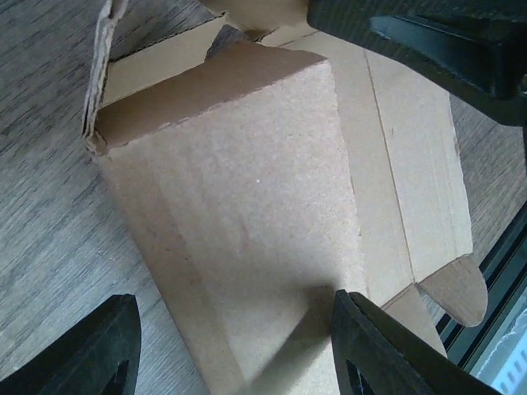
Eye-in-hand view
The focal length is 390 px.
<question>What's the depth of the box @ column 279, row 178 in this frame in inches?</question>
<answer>3 inches</answer>
